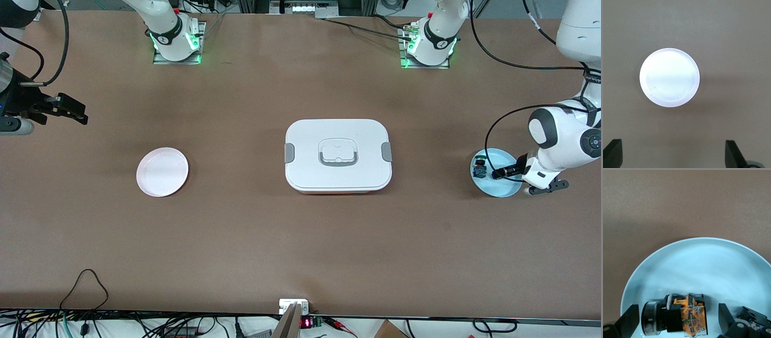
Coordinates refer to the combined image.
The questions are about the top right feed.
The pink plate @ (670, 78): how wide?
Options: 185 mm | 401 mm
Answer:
185 mm
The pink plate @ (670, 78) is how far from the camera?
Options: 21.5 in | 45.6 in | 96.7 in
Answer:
21.5 in
